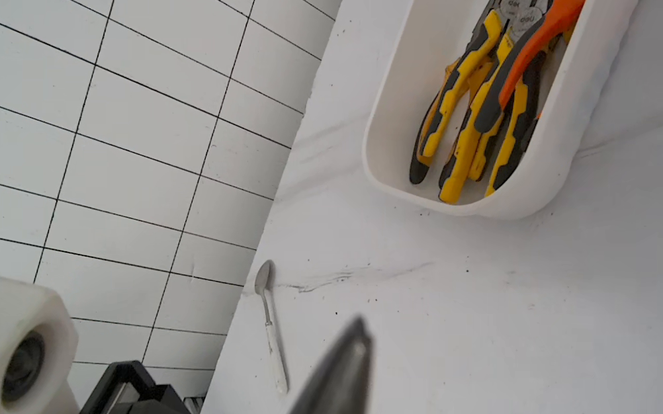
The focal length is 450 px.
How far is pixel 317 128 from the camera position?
1.975 feet

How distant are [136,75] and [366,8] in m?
0.308

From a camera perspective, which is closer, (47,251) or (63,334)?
(63,334)

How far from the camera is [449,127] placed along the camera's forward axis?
0.407 meters

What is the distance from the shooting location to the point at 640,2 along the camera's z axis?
1.039 feet

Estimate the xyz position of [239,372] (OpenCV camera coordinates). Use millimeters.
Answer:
(-130, 214, 597)

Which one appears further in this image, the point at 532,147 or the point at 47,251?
the point at 47,251

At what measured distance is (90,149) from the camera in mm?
554

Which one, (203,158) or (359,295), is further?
(203,158)

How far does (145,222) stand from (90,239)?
0.073 metres

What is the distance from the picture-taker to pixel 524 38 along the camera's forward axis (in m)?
0.317

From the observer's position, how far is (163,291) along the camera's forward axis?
0.645 metres

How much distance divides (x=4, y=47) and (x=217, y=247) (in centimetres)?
35.7

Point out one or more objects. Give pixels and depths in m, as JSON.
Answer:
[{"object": "small spoon", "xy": [269, 323], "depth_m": 0.553}, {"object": "white storage box", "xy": [568, 135], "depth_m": 0.293}]

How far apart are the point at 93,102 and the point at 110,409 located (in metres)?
0.513

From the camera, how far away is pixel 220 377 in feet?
2.086

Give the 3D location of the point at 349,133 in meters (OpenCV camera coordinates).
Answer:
(0.019, -0.082, 0.541)

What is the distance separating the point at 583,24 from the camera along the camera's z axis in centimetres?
26.9
